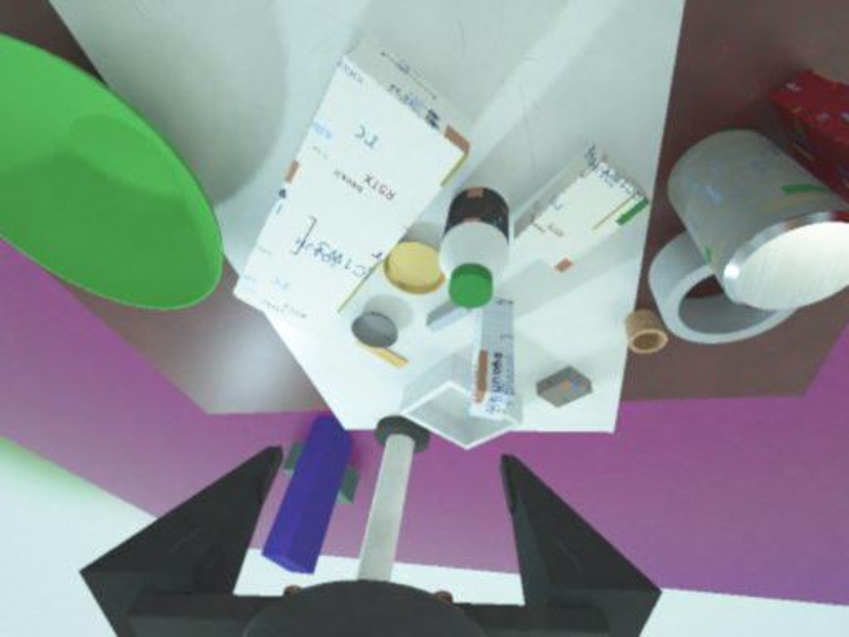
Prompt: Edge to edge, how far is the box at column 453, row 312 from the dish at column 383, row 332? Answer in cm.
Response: 3.8

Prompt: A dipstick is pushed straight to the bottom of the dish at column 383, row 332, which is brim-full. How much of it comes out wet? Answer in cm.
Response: 1.1

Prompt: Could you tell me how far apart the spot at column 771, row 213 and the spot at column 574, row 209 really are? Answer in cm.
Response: 12.2

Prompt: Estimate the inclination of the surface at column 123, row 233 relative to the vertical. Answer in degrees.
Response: 55

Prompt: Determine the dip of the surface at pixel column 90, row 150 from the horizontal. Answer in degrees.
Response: 0

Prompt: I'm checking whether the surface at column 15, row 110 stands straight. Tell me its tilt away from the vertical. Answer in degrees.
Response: 53

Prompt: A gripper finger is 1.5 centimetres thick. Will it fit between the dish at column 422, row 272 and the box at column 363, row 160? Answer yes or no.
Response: no

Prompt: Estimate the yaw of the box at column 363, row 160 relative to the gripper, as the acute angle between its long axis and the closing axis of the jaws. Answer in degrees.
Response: 56

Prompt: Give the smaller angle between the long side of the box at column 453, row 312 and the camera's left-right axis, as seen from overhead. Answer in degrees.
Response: 44

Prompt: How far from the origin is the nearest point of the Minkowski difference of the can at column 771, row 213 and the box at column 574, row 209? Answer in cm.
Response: 1.7

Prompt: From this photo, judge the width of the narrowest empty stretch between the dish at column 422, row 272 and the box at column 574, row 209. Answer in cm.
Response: 7.2

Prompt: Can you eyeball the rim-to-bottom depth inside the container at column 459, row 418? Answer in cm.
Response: 3.6

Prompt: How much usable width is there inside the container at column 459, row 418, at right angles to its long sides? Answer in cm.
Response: 9.2

